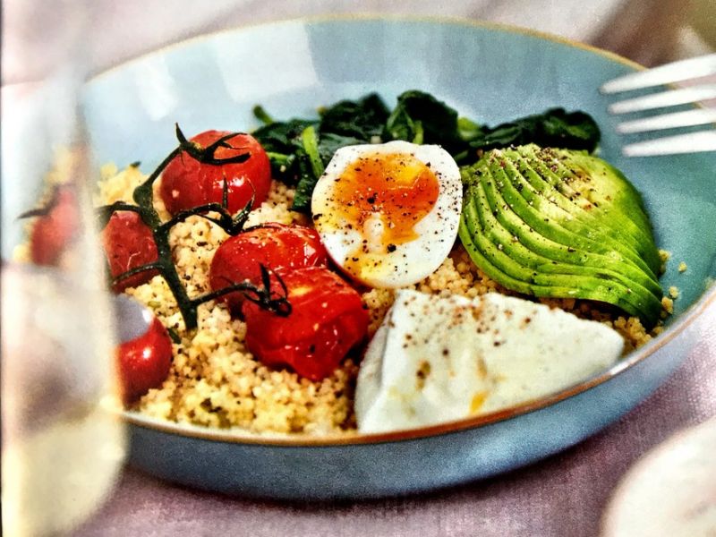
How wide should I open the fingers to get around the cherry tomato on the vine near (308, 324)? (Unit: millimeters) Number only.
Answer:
35
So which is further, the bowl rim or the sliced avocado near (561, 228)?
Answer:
sliced avocado
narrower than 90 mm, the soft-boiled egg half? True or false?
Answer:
True
